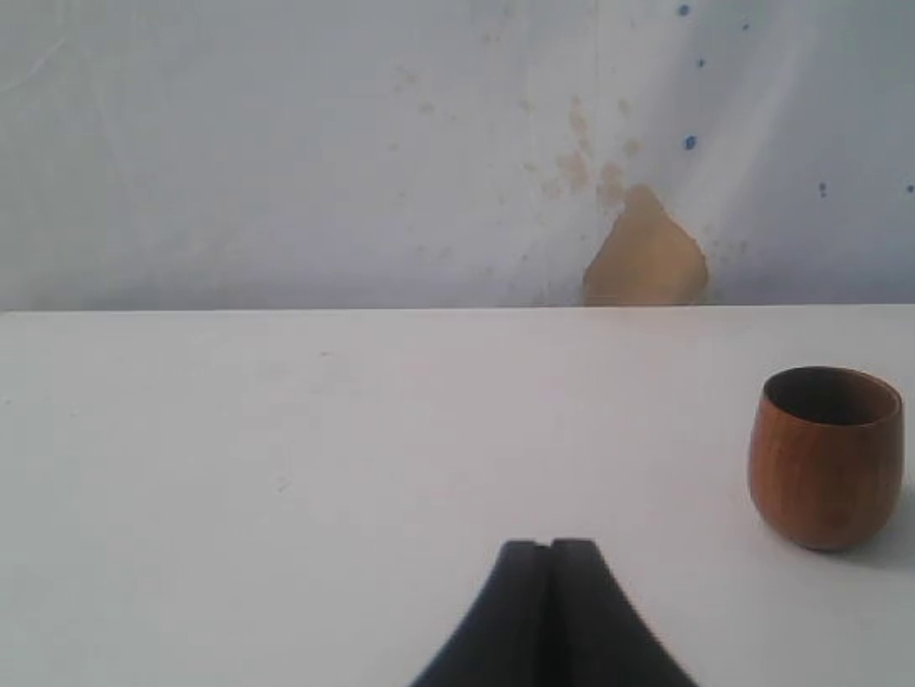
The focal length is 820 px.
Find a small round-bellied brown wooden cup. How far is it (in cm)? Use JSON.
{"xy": [826, 456], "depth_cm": 37.2}
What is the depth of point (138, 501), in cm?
46.3
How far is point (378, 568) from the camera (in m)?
0.40
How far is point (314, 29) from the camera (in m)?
0.68
